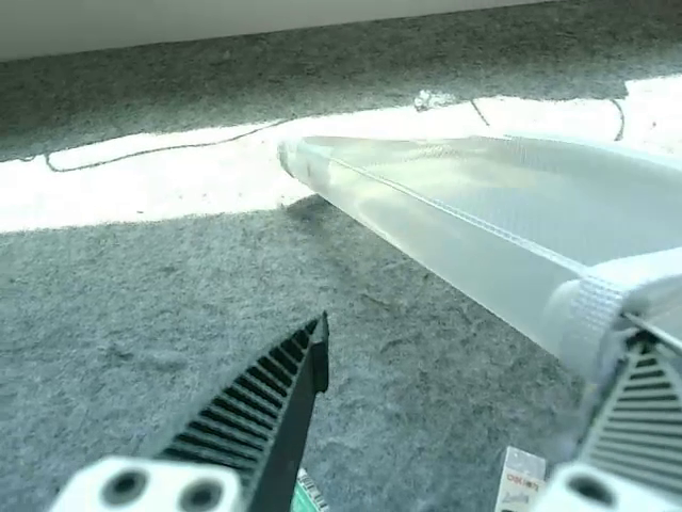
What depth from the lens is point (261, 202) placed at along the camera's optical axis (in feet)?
1.004

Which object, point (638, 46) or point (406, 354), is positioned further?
point (638, 46)

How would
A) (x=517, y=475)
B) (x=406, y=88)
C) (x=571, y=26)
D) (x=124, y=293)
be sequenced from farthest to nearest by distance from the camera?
(x=571, y=26), (x=406, y=88), (x=124, y=293), (x=517, y=475)

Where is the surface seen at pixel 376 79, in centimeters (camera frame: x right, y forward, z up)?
(2.9, 38.0, 13.8)

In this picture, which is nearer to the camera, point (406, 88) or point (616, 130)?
point (616, 130)

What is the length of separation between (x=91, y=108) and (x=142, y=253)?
16.6cm

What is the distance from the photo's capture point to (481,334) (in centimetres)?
24.0

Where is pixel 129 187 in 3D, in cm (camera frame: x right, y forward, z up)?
(-14.0, 32.2, 4.5)

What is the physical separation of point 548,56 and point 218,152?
10.61 inches

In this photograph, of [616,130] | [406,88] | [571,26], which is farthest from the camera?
[571,26]

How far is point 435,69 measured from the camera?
15.08 inches

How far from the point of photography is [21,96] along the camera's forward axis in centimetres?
39.4

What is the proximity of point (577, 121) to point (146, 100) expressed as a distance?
0.321m

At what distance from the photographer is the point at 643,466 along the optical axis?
0.238ft

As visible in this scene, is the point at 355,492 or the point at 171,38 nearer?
the point at 355,492

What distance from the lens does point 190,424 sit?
90 mm

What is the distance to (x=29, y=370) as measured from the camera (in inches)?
9.56

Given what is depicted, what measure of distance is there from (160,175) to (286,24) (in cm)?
19.8

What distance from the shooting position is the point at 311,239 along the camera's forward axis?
0.933ft

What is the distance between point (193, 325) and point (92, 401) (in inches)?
2.26

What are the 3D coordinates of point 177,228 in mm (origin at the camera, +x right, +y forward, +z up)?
(-100, 296, 16)

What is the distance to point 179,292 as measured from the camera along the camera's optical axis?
0.875 feet

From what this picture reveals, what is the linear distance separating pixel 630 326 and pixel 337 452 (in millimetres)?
140
